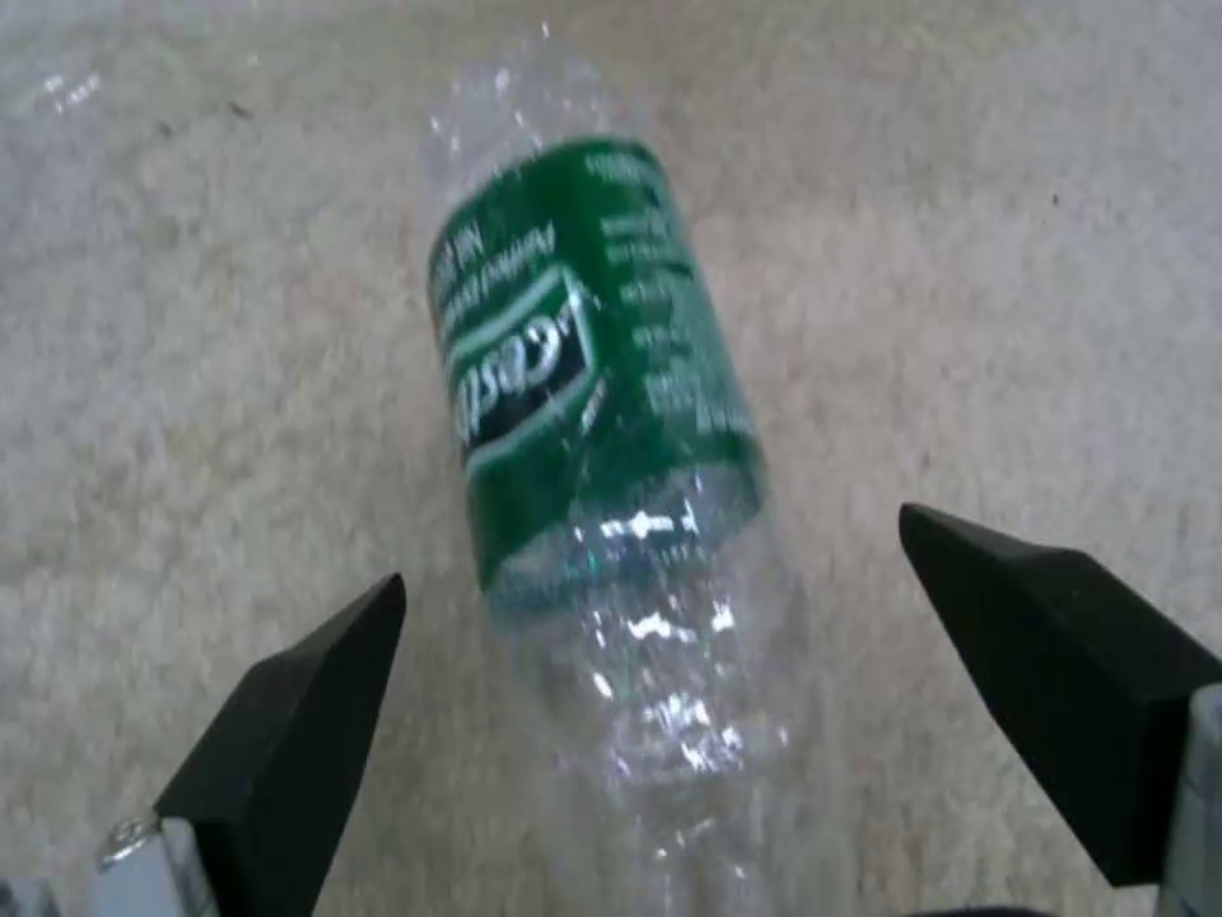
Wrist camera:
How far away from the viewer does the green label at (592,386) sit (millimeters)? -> 100 millimeters
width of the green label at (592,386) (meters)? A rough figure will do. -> 0.05 meters
